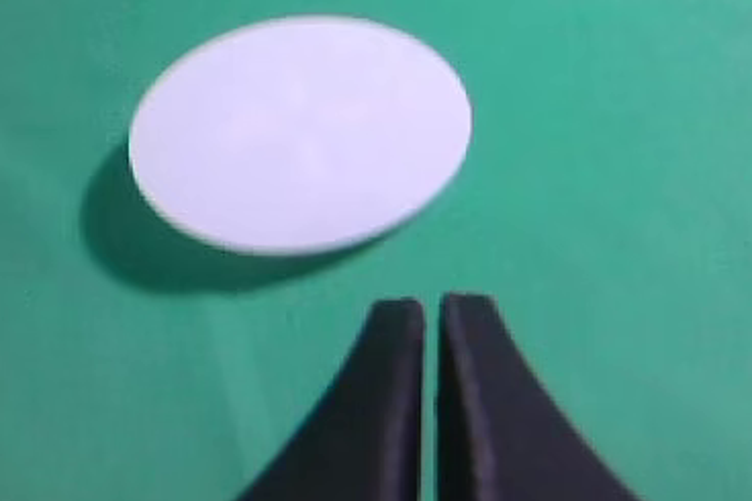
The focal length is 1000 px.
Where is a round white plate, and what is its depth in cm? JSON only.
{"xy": [301, 133], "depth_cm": 34.7}
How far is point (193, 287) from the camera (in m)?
0.310
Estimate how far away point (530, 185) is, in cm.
31.9
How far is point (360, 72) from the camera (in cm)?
36.8
